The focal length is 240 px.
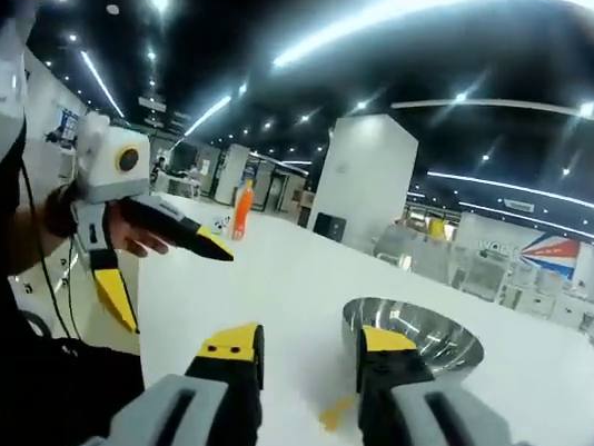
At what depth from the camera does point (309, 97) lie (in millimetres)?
3655

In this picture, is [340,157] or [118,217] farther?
[340,157]

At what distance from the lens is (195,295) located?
1.260 feet

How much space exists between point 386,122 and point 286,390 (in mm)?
3616

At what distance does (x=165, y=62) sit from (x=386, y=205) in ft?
15.897

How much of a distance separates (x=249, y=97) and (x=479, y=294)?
4.977 m

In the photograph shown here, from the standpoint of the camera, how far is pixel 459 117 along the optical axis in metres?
2.633

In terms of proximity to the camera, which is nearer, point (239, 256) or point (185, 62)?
point (239, 256)

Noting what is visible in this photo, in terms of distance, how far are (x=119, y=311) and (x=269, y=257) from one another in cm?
65.9

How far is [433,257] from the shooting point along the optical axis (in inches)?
82.60

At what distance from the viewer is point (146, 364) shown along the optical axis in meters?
0.182

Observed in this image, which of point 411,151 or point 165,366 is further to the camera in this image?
point 411,151

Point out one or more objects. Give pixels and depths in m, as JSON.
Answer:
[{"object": "white table", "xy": [278, 270], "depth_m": 0.672}, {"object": "stainless steel bowl", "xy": [412, 330], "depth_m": 0.314}, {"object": "orange bottle", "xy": [243, 210], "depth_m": 0.848}]

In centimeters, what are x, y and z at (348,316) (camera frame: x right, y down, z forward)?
(6.6, 12.3, 28.5)

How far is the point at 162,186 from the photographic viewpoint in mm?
5447

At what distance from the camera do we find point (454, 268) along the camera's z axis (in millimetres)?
1992

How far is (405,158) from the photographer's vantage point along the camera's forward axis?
11.615ft

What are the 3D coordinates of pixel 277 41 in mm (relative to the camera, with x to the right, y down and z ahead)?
(-297, -2376, 2402)
